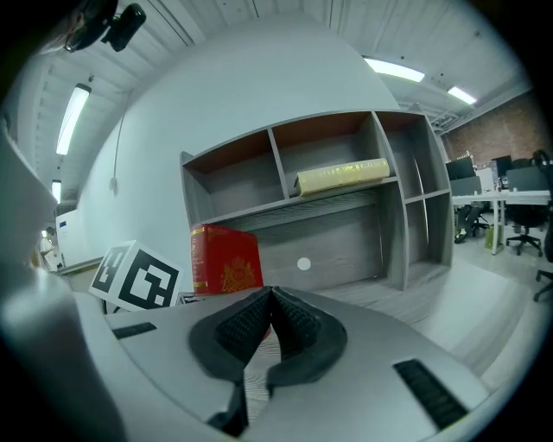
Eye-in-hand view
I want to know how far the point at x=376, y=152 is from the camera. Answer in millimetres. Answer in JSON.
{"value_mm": 304}
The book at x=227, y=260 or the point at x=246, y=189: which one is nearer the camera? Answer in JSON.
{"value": "book at x=227, y=260"}
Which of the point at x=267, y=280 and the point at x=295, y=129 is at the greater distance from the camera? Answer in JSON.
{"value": "point at x=267, y=280"}
